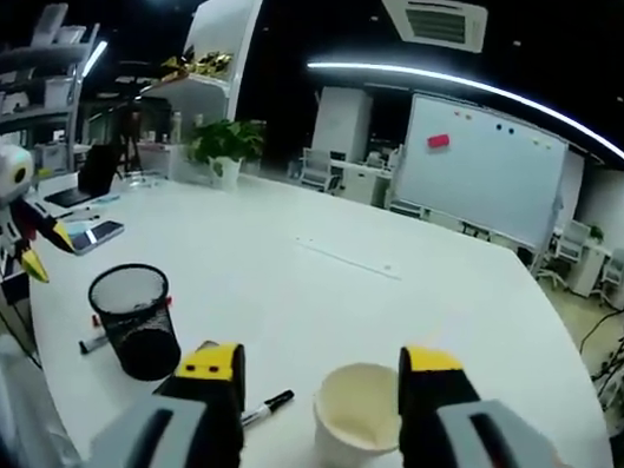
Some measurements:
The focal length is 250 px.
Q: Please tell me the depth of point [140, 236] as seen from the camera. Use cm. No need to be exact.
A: 49 cm
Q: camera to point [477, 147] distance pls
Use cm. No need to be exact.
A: 98 cm
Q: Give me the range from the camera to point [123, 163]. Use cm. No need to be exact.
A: 103 cm
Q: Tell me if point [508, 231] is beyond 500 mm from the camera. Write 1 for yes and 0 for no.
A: 1
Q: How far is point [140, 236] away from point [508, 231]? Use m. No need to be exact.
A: 1.48 m
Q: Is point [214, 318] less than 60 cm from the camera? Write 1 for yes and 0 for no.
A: 1
